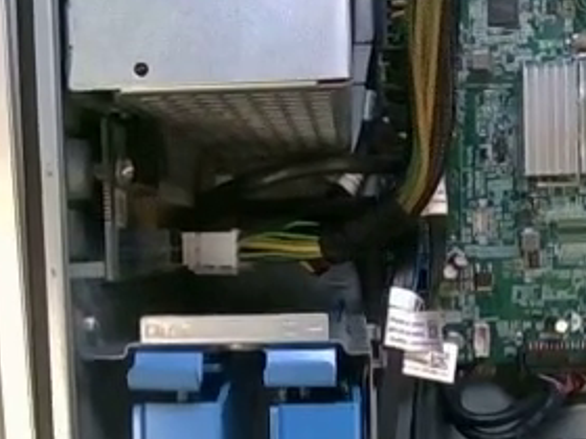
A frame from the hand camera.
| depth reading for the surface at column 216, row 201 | 260 mm |
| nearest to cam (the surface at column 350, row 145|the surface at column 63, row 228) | the surface at column 63, row 228 |
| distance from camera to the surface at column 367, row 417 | 187 mm |
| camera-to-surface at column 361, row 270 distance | 313 mm |
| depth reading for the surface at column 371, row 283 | 315 mm |
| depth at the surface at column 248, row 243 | 251 mm |
